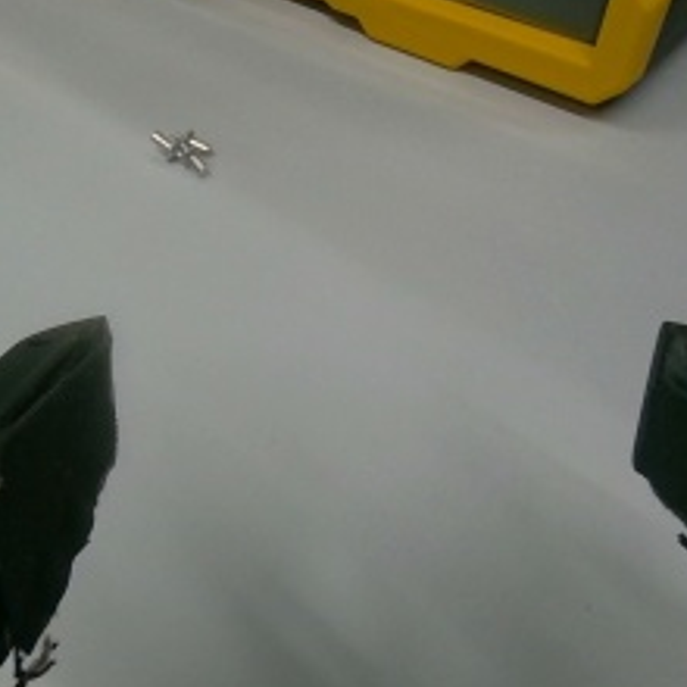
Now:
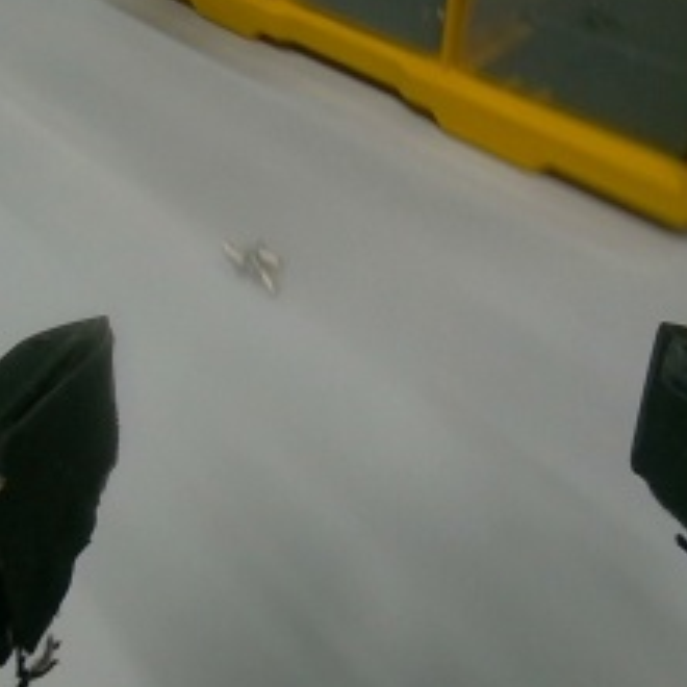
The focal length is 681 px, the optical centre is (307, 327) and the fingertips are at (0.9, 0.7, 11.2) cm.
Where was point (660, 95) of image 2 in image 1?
out of view
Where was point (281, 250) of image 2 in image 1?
[212, 138]
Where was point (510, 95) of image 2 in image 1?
out of view
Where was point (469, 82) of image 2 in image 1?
out of view
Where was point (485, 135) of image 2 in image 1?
[408, 36]
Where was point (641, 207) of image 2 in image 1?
[556, 89]
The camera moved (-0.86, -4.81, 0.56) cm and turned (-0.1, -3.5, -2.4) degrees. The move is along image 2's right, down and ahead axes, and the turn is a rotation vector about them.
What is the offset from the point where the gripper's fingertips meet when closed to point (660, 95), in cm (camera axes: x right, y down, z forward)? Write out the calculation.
Match in image 1: out of view, so can't triangulate
Estimated depth ≈ 25.6 cm
Right of the camera ≈ 13.4 cm
Down from the camera ≈ -8.8 cm
From the fingertips = (right, down, depth) - fingertips = (13.4, -8.8, 25.6) - (0.9, 0.7, 11.2) = (12.5, -9.5, 14.4) cm
If I closed now, would that point be between the fingertips? no
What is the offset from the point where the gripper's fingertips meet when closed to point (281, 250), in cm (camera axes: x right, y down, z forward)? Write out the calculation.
Match in image 1: (212, 138)
Lens distortion: small
With the camera's turn undone = (212, 138) rotated by (0.1, 3.5, 2.4) degrees = (262, 135)
Parallax in y = 135 - 250 = -115 px
Pixels from centre = 135 - 327 = -192 px
Depth = (focal length × move down - pixels from centre × move ahead) / parallax = (681 × (-4.81) - (-192) × 0.56) / (-115) = (-3275.61 - (-107.52)) / (-115) = -3168.09 / (-115) = 27.5 cm
Right of the camera = (x - centre x) × depth / focal length = (281 - 307) × 27.5 / 681 = -1.0 cm
Down from the camera = (y - centre y) × depth / focal length = (250 - 327) × 27.5 / 681 = -3.1 cm
From the fingertips = (right, down, depth) - fingertips = (-1.0, -3.1, 27.5) - (0.9, 0.7, 11.2) = (-1.9, -3.8, 16.3) cm
If I closed now, would that point be between the fingertips? no
